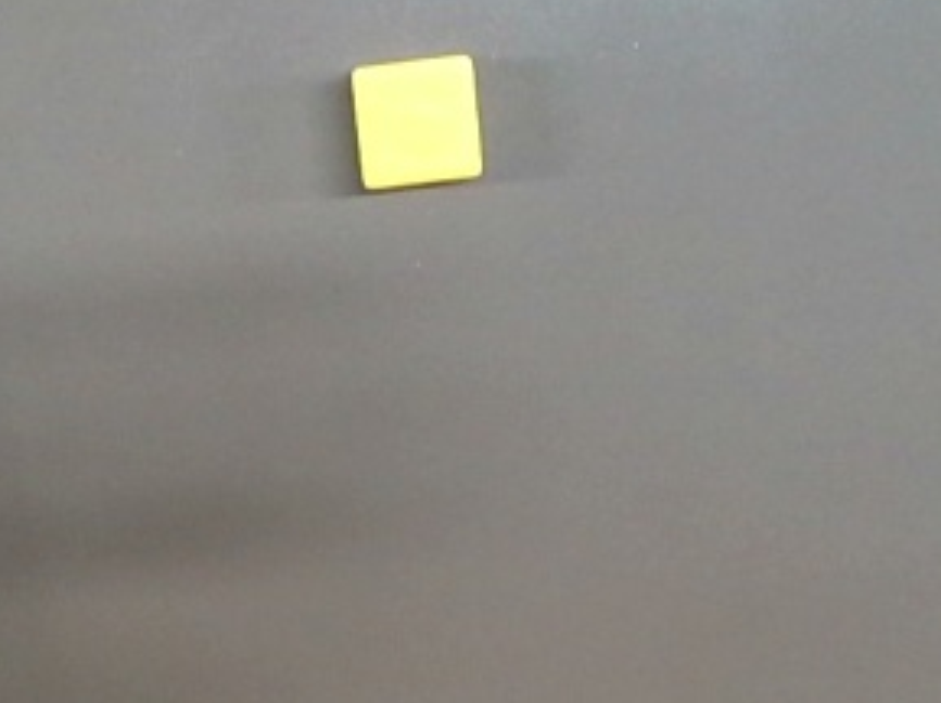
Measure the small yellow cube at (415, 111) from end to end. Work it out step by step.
True size ≈ 5.1 cm
Endpoints: (410, 59), (424, 182)
Size in pixels = √((424 − 410)² + (182 − 59)²) = 124 px
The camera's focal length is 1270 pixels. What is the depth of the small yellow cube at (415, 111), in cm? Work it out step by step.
Distance = focal length × true size ÷ size in pixels = 1270 × 5.1 ÷ 124 = 52.2 cm
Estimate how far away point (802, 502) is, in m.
0.617
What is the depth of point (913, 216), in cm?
57.2
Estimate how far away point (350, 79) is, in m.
0.563
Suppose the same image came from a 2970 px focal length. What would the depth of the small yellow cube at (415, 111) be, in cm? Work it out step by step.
Distance = focal length × true size ÷ size in pixels = 2970 × 5.1 ÷ 124 = 122.2 cm
